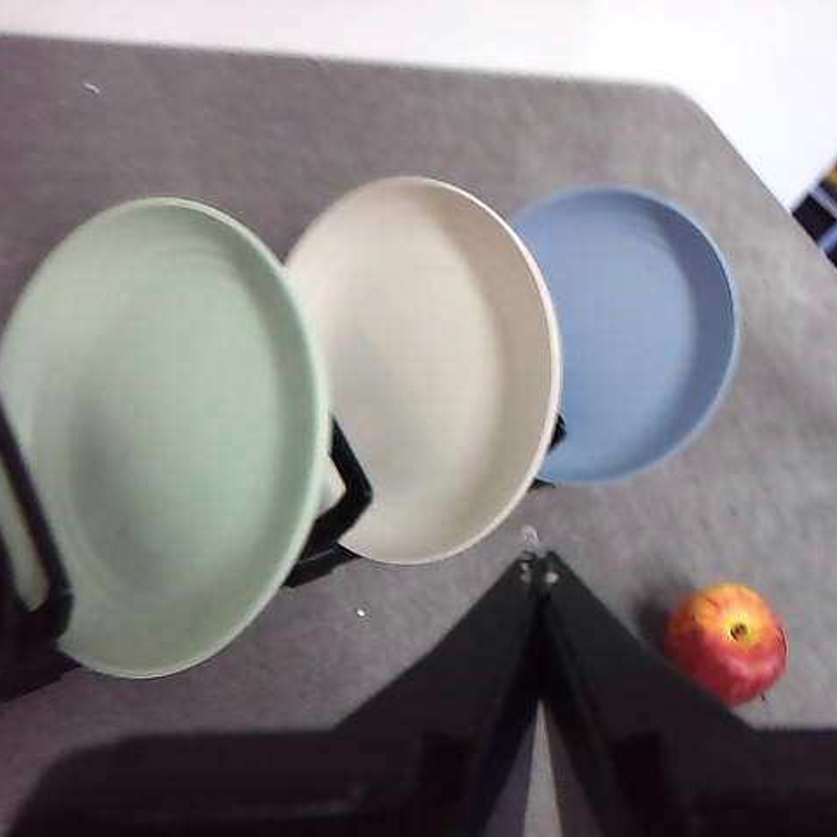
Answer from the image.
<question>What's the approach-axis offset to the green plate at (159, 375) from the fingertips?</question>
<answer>23.9 cm.</answer>
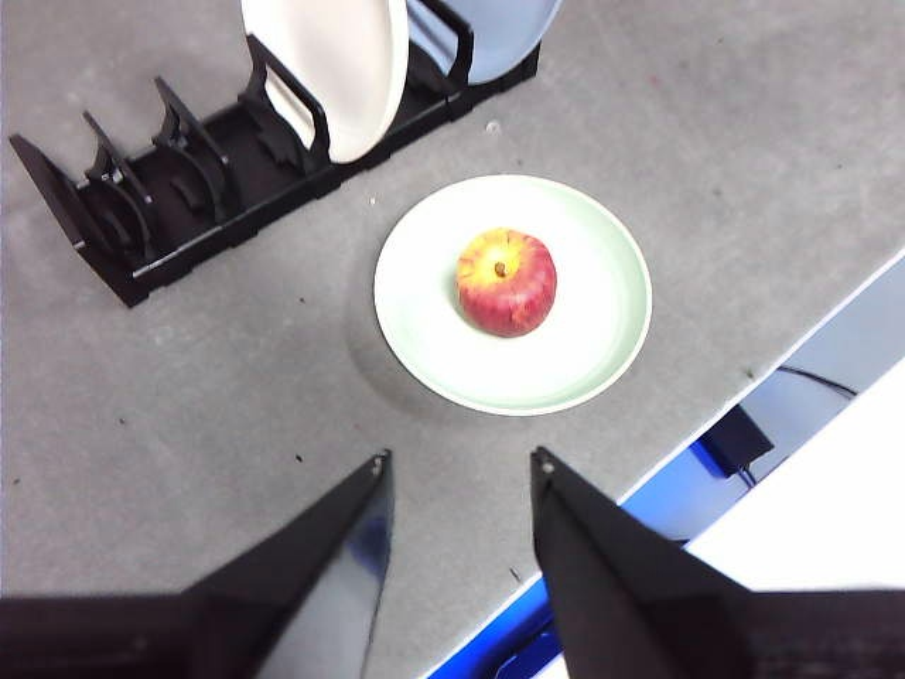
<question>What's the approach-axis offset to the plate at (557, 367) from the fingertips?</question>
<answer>31.5 cm.</answer>
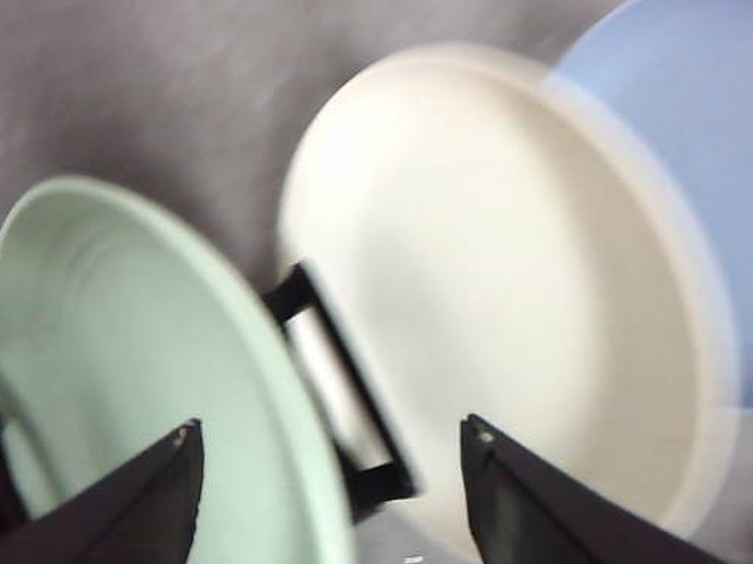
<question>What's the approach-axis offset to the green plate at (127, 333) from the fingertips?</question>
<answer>12.9 cm.</answer>
